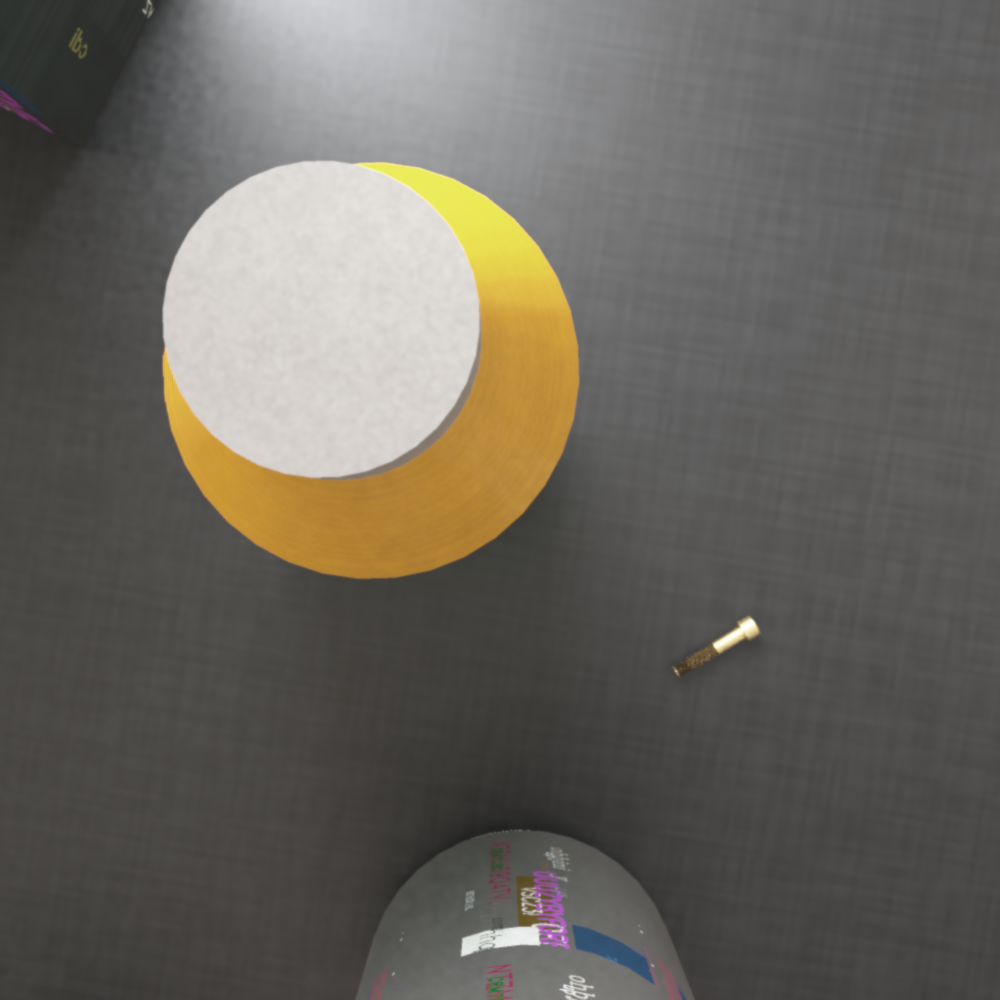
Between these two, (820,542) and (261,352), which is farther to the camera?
(820,542)

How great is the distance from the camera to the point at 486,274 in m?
0.145

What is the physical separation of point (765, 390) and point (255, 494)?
0.148 metres

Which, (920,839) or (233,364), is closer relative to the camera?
(233,364)

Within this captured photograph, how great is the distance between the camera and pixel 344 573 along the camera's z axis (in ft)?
0.539

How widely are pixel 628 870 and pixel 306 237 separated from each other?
7.41 inches

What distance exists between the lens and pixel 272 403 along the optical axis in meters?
0.119

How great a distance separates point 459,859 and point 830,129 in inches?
6.73

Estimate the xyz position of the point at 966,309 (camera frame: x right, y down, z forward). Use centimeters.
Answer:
(10.0, -4.1, 27.0)

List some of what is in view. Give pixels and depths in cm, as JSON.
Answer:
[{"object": "bolt", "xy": [720, 645], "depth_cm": 26.6}]

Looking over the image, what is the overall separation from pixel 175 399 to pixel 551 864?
125 mm

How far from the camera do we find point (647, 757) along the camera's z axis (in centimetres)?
27.0

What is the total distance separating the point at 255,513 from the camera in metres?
0.156

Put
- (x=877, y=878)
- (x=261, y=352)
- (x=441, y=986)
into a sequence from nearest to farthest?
(x=261, y=352)
(x=441, y=986)
(x=877, y=878)

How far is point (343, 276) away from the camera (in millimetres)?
119

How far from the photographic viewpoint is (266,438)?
0.119 metres

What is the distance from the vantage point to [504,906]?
214mm

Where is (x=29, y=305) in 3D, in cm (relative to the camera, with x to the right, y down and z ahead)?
(-10.1, -4.2, 27.0)
